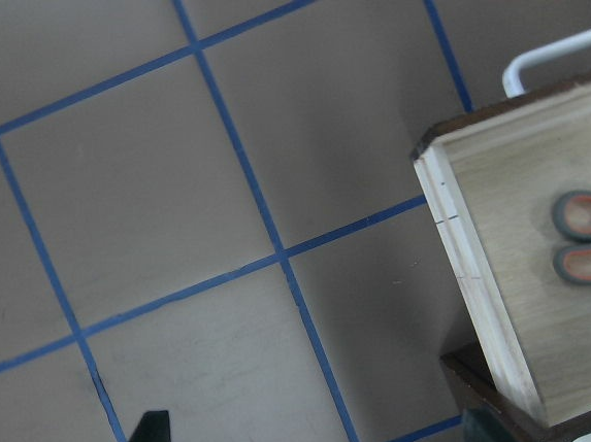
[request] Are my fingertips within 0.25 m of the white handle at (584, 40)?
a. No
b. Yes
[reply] a.
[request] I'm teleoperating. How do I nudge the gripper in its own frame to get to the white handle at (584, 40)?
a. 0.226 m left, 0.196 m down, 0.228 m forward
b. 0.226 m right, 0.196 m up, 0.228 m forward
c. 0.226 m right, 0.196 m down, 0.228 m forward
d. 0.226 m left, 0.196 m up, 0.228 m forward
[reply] b.
